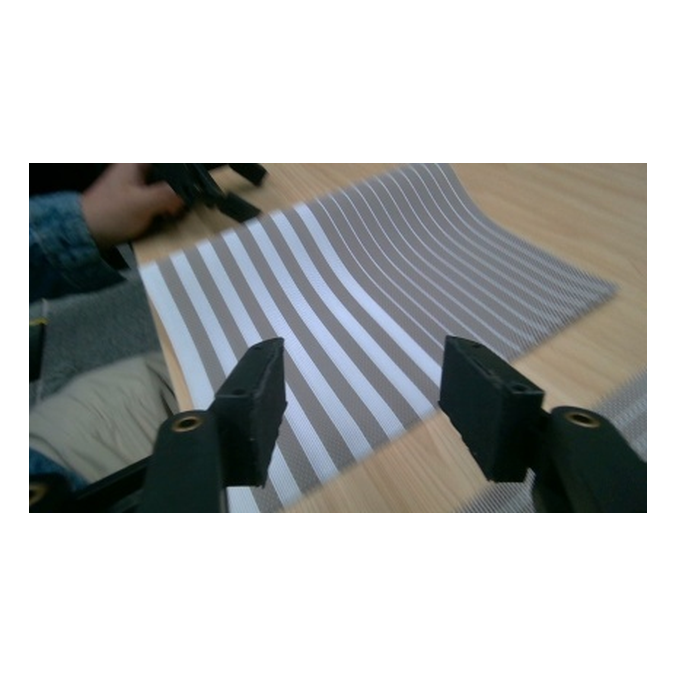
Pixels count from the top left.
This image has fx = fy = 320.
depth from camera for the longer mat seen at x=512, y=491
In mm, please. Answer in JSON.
{"result_mm": 162}
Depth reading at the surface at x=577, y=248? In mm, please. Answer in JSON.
{"result_mm": 272}
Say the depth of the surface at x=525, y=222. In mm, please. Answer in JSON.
{"result_mm": 301}
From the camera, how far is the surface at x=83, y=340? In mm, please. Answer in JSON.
{"result_mm": 1292}
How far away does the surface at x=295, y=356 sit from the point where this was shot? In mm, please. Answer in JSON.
{"result_mm": 226}
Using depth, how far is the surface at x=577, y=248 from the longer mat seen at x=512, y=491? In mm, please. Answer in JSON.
{"result_mm": 225}
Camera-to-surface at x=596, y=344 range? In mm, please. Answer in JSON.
{"result_mm": 211}
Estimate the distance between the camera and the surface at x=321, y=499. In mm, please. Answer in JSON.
{"result_mm": 168}
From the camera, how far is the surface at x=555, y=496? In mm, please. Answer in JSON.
{"result_mm": 65}
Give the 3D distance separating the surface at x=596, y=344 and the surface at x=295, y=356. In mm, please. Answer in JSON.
{"result_mm": 205}
